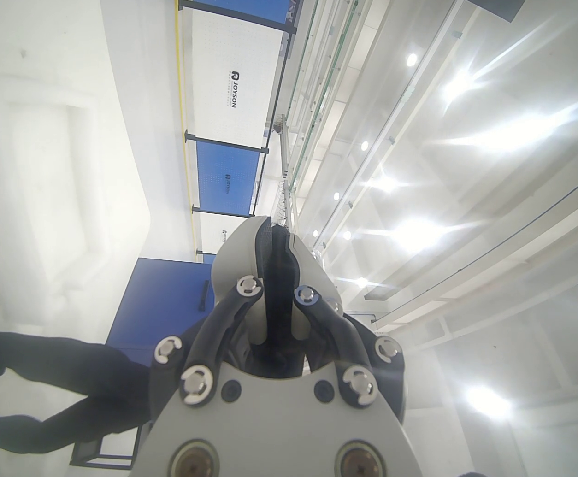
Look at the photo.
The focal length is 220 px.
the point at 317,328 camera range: 8 centimetres
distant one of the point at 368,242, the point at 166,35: The point at 368,242
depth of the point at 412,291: 494 centimetres
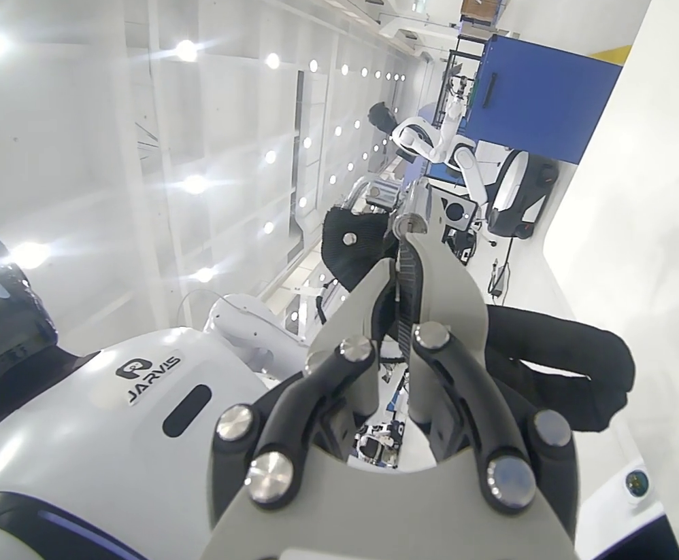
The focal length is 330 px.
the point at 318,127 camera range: 547 centimetres
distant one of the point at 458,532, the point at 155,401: The point at 155,401
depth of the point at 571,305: 48 centimetres
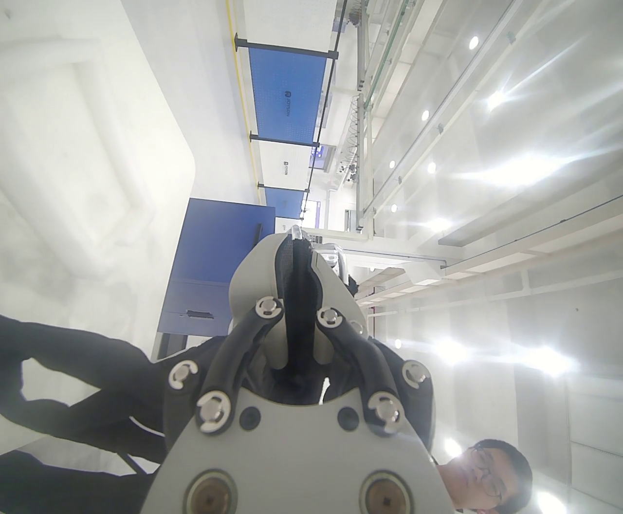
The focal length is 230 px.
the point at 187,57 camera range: 159 centimetres
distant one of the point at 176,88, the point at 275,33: The point at 275,33
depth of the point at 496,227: 430 centimetres
